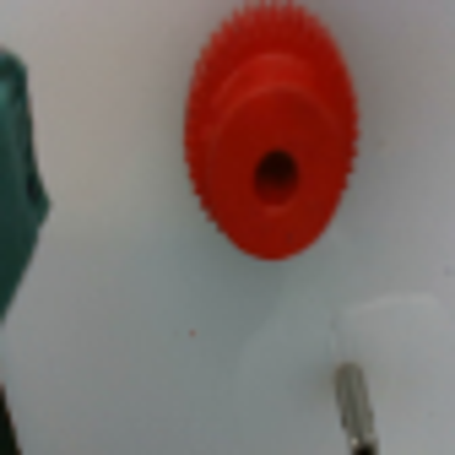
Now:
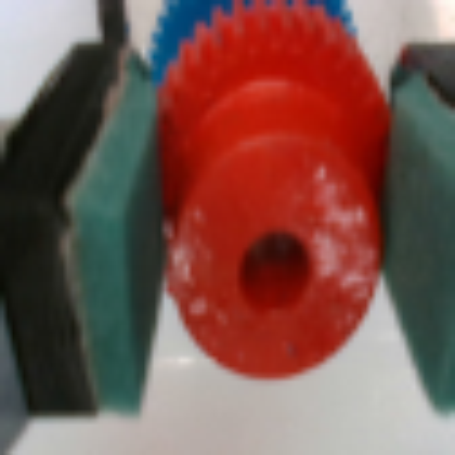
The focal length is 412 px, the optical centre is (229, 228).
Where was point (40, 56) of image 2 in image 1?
out of view
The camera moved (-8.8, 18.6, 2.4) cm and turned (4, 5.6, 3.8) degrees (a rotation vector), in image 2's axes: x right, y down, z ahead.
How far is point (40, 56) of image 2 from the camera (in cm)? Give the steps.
Same point in image 1: out of view, so can't triangulate
Depth by eye ≈ 23.6 cm
